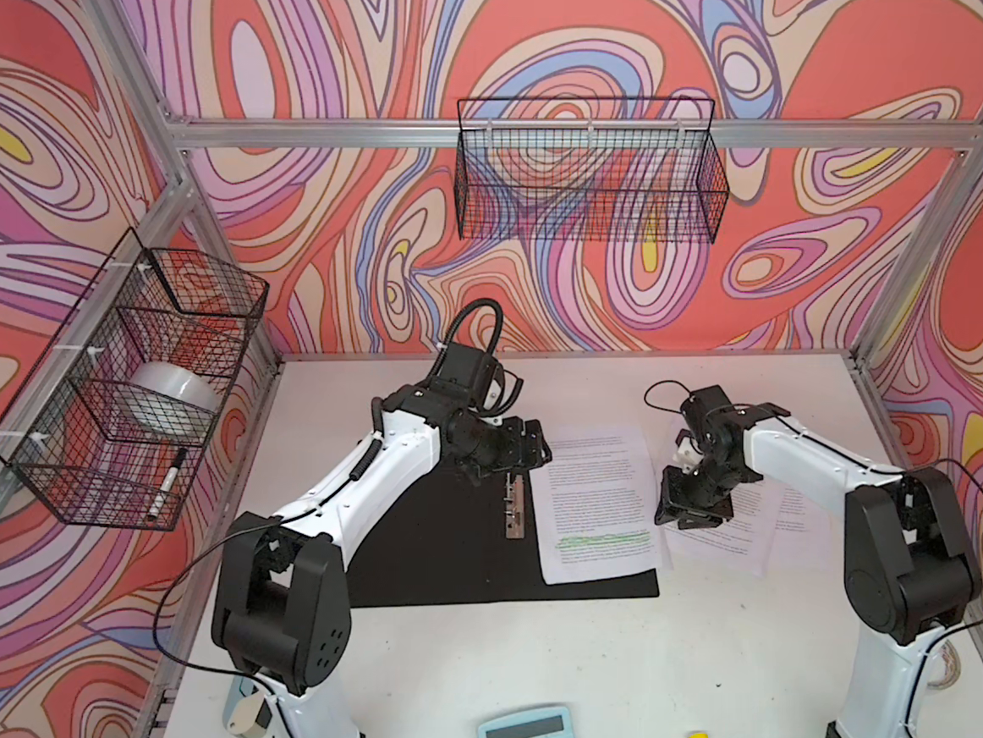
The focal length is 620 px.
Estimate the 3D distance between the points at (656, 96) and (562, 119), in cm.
14.2
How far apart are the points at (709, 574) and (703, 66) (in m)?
0.743
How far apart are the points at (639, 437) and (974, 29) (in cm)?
74.6
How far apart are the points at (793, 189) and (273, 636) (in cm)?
99.9
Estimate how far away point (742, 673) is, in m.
0.858
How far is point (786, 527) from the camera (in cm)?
98.6
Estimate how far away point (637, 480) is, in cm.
104.8
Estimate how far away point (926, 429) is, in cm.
108.7
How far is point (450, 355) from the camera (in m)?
0.718
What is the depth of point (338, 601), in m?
0.497
